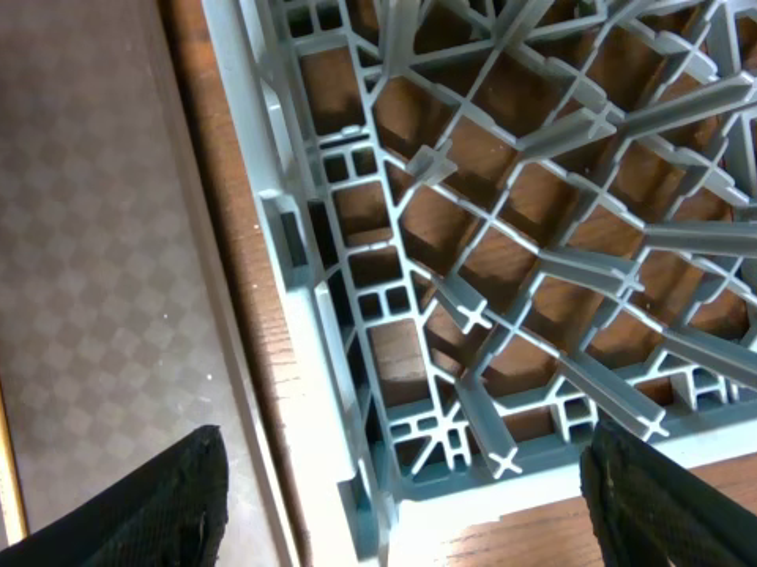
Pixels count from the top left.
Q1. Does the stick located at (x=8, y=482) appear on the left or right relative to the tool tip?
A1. Left

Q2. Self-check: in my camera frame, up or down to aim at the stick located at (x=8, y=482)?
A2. Down

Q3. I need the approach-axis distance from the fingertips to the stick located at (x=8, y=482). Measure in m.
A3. 0.123 m

